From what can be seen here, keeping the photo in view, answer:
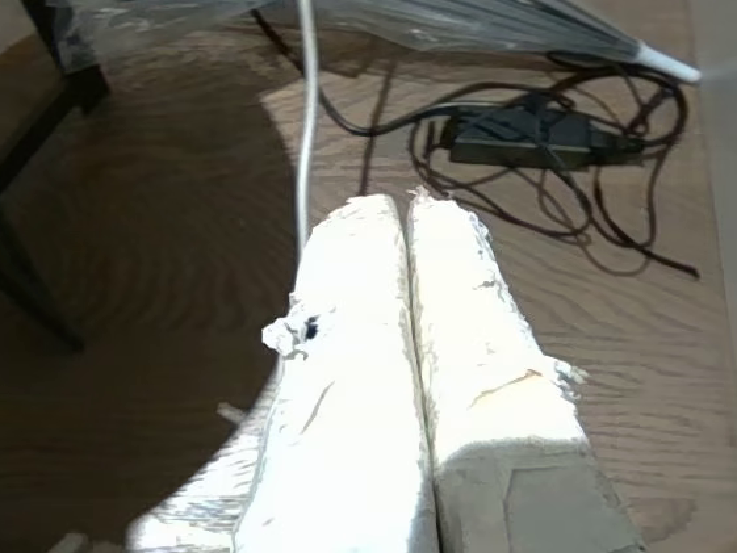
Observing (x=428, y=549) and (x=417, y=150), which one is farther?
(x=417, y=150)

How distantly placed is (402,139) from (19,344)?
0.362 meters

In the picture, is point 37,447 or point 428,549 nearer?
point 428,549

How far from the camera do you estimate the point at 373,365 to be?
83mm

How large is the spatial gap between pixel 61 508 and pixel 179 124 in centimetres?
33.1

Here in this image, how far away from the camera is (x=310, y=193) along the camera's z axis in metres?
0.722

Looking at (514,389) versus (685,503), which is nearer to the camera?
(514,389)

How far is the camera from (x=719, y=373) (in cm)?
66.5

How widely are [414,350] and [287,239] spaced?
2.021ft

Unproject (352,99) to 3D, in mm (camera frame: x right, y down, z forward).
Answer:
(-17, -154, 740)

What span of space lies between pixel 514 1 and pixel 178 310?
375 millimetres

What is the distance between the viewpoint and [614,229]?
0.700 m

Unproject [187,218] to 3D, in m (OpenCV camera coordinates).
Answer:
(-0.155, -0.047, 0.699)

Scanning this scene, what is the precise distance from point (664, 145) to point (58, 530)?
0.580 m

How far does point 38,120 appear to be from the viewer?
68.8cm

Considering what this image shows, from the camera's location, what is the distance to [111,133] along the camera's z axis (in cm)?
71.6

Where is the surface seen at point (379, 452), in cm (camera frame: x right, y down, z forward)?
(0.1, 1.6, 7.4)

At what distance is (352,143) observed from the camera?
2.401 ft

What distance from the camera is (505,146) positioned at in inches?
28.25

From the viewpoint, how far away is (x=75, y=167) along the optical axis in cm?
70.6

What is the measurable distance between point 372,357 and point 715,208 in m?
0.686
